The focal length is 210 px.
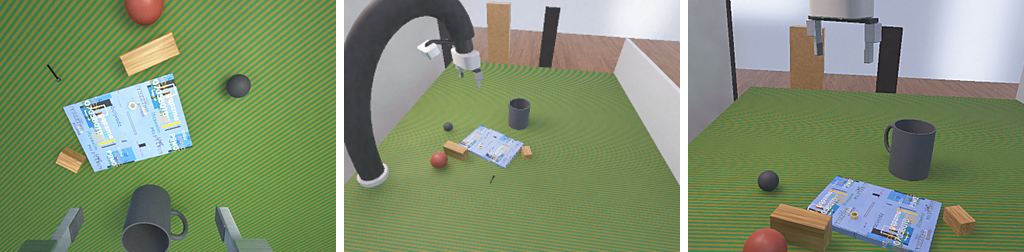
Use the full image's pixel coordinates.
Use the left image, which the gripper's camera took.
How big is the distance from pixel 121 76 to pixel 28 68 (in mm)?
169

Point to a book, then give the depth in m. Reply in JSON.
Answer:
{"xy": [128, 127], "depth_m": 0.392}

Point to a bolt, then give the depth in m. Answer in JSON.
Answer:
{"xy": [54, 74], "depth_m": 0.365}

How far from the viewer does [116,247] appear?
0.517 m

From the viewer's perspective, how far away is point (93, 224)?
19.29 inches

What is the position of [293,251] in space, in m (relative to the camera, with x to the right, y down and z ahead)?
(0.313, 0.314, 0.512)

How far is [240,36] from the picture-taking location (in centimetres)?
34.8

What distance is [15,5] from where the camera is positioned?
1.095ft

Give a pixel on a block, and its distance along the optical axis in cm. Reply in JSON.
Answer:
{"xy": [150, 54], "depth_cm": 31.6}

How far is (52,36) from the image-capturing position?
1.145 ft

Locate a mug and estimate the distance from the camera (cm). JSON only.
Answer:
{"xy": [153, 212], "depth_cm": 37.2}

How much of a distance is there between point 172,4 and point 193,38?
2.41 inches

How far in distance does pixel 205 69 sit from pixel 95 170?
0.969 feet

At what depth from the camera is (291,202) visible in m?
0.461

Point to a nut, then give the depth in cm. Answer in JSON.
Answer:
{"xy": [133, 108], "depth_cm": 37.4}

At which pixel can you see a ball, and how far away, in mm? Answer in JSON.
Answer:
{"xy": [238, 86], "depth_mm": 337}

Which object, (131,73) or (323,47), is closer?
(131,73)

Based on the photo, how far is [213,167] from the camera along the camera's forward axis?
43.3cm

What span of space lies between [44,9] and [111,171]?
12.53 inches

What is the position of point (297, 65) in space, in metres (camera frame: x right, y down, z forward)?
(0.220, -0.104, 0.363)

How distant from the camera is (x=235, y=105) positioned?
0.387 metres
